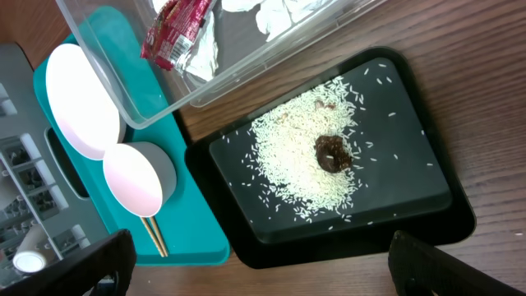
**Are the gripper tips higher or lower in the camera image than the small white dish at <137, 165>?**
The gripper tips are lower in the camera image.

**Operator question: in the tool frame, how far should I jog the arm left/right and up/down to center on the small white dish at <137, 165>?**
It's 193 millimeters to the left and 127 millimeters down in the gripper's frame.

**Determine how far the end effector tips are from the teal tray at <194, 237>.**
The gap is 390 millimeters.

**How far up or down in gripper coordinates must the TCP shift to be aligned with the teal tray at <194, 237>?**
The up/down move of the end effector in its own frame that lines it up with the teal tray at <194, 237> is 254 millimeters down.

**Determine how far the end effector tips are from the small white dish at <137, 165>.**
The gap is 371 millimeters.

